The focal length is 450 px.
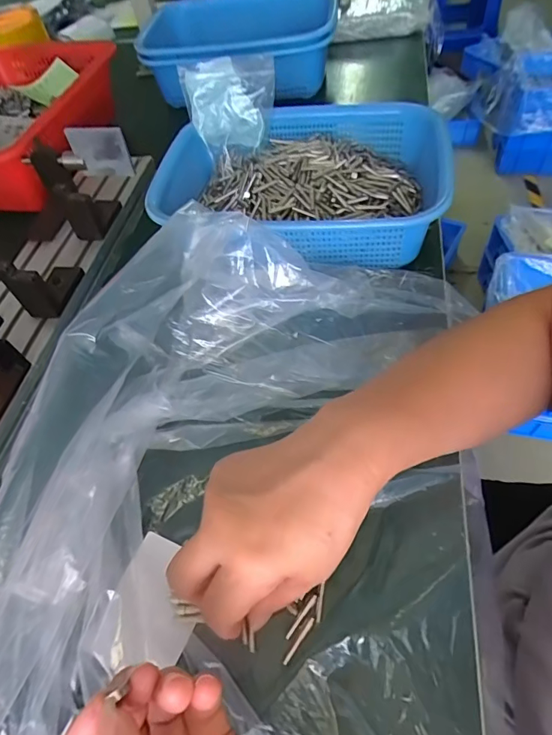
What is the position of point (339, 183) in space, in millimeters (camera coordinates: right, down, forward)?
(64, -184, 445)

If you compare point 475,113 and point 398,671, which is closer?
point 398,671

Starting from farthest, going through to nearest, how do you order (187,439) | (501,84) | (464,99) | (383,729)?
(464,99), (501,84), (187,439), (383,729)

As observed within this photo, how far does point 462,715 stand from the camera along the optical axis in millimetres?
233

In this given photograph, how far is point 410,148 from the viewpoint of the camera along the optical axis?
50.1cm

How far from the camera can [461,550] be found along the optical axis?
27.6 centimetres

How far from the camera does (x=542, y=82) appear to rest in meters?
1.612

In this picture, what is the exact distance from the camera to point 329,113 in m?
0.494

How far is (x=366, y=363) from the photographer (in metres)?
0.360

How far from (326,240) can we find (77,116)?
1.495ft

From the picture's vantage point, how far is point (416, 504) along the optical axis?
11.81 inches

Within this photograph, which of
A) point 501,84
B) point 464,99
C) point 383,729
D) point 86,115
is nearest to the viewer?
point 383,729

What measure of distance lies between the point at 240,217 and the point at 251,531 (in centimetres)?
23.1

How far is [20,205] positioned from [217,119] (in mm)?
272

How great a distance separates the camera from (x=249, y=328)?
1.188ft

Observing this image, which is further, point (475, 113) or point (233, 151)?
point (475, 113)

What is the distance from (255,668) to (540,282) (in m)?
1.064

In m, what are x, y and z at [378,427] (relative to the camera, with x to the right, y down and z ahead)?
(0.058, 0.034, 0.253)

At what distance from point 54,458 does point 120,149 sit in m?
0.352

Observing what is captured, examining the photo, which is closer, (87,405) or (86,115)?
(87,405)

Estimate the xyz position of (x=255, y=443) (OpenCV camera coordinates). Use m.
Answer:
(-0.015, 0.059, 0.344)

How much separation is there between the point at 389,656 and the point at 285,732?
70 millimetres

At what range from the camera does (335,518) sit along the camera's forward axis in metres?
0.235
